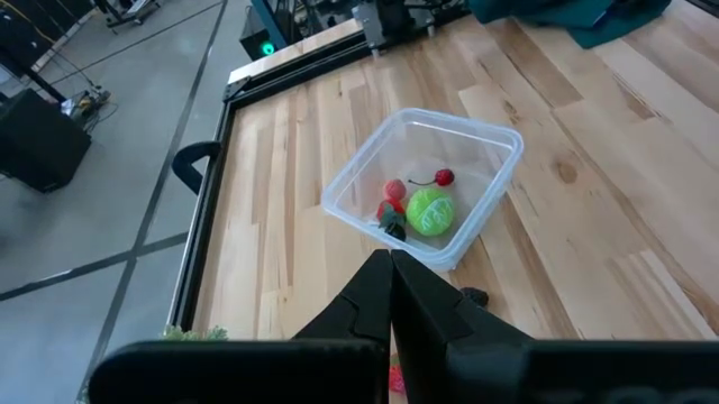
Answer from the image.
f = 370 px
Moving straight along its axis, the tool tip reaches the level of the bright green ball at (430, 208) after 27 cm.
Relative to the gripper, the bright green ball at (430, 208) is on the right.
